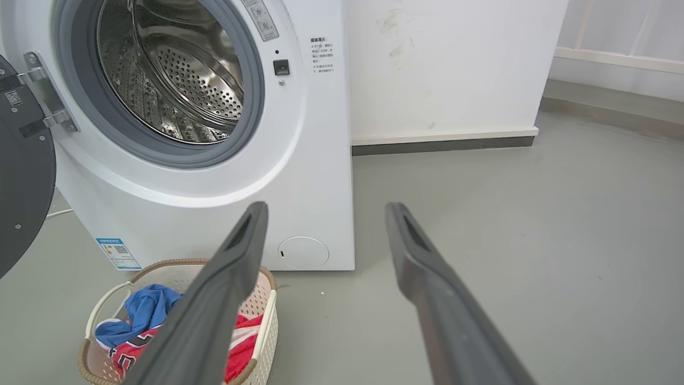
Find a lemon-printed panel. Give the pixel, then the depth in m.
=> lemon-printed panel not visible
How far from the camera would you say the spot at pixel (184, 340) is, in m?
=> 0.060 metres
